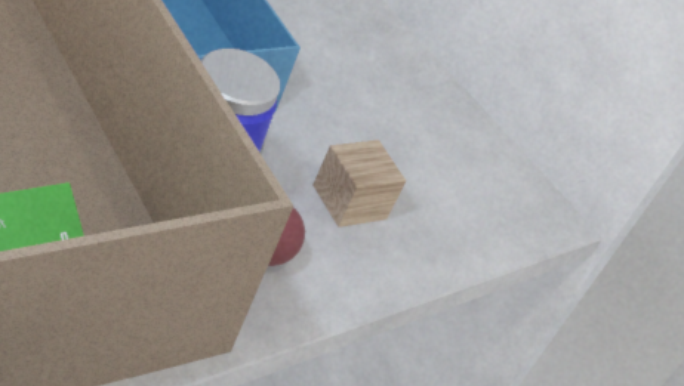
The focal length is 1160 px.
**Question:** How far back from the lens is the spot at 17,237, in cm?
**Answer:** Maybe 84.8 centimetres.

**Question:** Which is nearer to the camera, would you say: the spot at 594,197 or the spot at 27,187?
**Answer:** I'd say the spot at 27,187.

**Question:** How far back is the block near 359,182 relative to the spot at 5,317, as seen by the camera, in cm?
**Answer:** 29.3 centimetres.

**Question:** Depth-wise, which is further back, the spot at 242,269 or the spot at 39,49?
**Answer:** That's the spot at 39,49.

